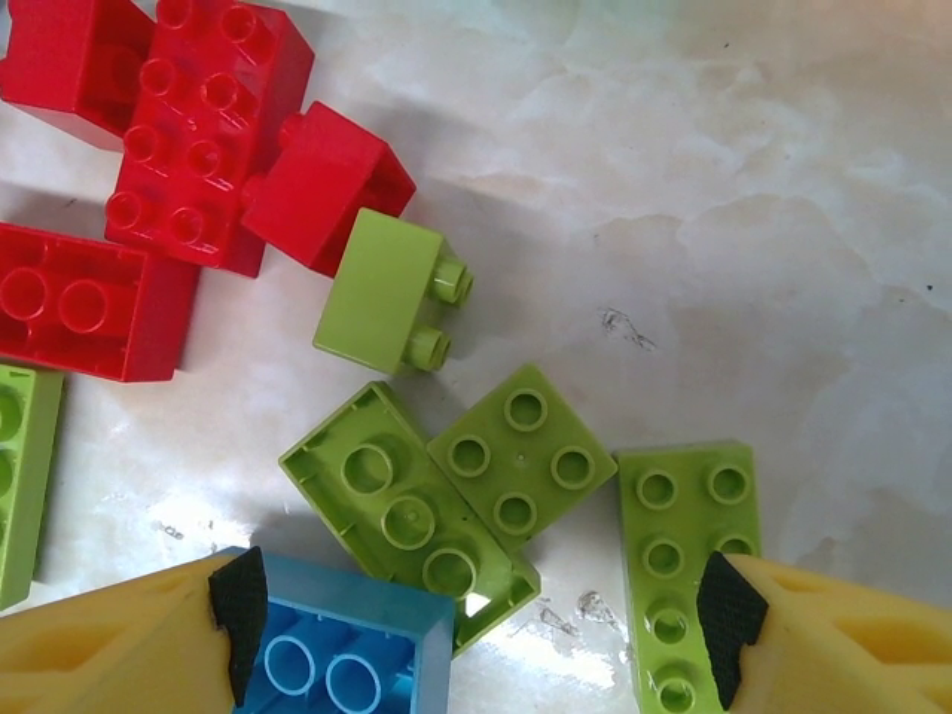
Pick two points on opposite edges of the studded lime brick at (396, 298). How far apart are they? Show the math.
Real size ≈ 3.1 cm
Endpoints: (373, 366), (422, 227)
Size in the image = sqrt((422 - 373)^2 + (366 - 227)^2) = 147 px
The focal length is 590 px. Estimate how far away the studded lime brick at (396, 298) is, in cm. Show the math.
Distance = focal length * real size / size in the image = 590 * 3.1 / 147 = 12.4 cm
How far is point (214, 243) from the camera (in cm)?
13.9
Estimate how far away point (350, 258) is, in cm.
12.3
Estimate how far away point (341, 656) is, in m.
0.122
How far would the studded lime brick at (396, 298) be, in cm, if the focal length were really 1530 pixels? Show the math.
Distance = focal length * real size / size in the image = 1530 * 3.1 / 147 = 32.3 cm
